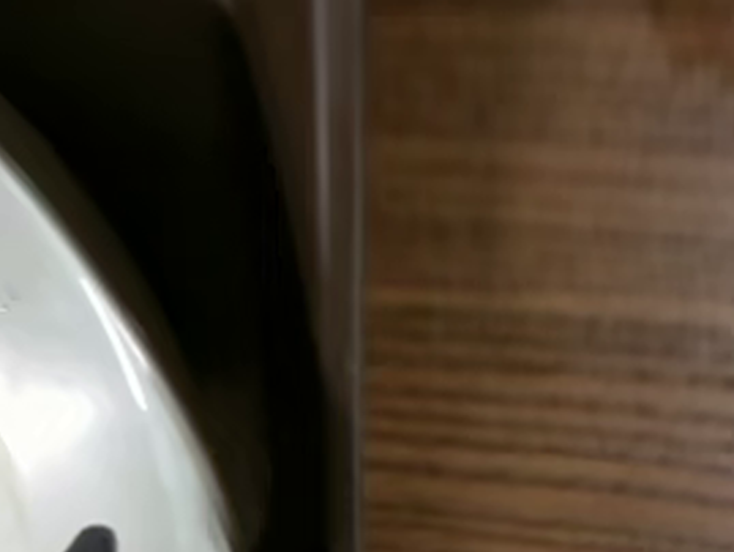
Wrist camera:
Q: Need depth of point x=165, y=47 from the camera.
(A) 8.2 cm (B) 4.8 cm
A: A
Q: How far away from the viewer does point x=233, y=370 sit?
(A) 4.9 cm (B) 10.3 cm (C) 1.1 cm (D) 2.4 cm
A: B
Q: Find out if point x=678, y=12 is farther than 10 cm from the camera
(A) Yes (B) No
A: B
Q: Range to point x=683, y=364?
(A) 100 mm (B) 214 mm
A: A
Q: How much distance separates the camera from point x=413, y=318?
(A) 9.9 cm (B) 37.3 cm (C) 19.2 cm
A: A
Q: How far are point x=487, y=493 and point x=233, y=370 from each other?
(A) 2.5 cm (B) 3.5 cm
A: B
